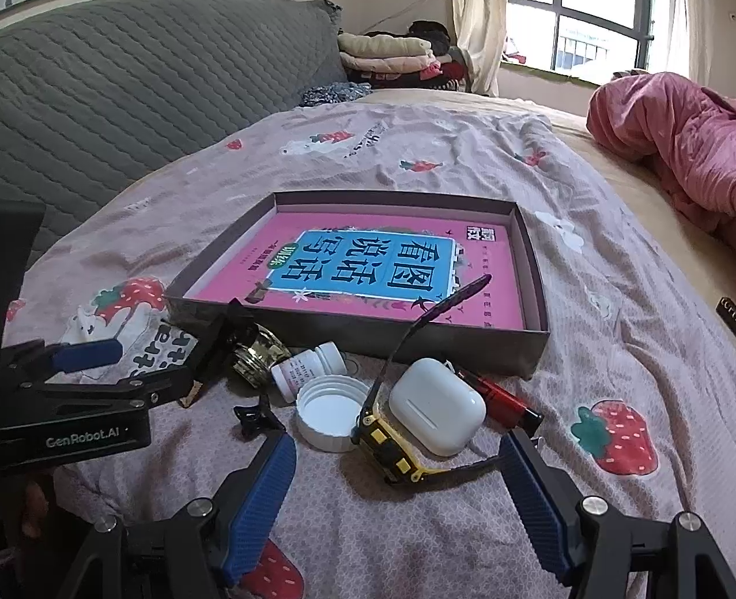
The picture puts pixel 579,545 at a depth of 54 mm.
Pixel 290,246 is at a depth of 377 mm.
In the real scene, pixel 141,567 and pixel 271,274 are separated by 295 mm, point to point.
